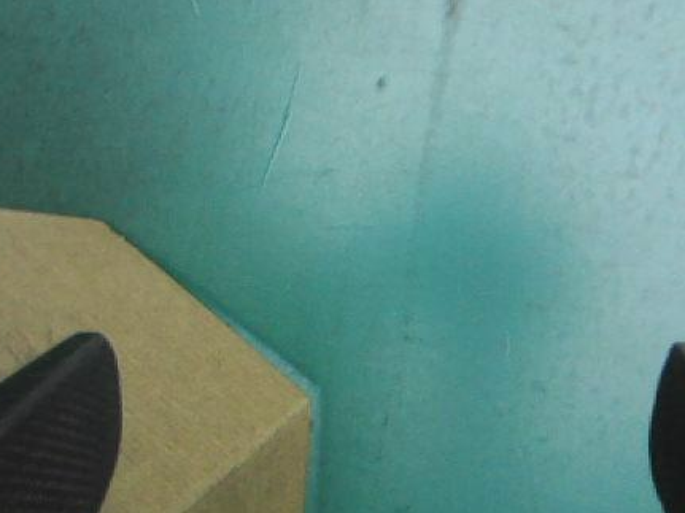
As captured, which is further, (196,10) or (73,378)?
(196,10)

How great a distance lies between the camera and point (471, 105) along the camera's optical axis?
0.273 m

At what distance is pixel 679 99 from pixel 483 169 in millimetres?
70

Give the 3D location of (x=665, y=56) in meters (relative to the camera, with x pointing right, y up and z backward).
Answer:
(0.110, 0.068, -0.261)

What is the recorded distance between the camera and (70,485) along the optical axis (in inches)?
4.34

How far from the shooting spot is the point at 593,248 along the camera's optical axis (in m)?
0.271

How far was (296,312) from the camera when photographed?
0.291 meters

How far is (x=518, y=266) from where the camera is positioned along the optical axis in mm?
276

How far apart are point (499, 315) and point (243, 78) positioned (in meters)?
0.126

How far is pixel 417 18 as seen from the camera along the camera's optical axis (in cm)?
27.3

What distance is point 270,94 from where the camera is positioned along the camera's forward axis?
28.4 cm

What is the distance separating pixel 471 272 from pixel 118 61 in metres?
0.152

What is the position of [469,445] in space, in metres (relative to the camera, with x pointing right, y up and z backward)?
(0.045, -0.067, -0.285)

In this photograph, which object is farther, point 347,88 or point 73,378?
point 347,88

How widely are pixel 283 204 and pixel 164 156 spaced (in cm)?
4.8

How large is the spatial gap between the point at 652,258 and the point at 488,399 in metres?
0.076

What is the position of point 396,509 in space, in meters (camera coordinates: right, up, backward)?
(0.020, -0.090, -0.292)

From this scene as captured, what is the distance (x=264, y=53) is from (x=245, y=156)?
0.038 metres

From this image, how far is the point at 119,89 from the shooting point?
0.293 metres

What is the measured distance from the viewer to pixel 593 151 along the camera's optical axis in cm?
26.8

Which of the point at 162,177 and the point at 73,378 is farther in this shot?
the point at 162,177
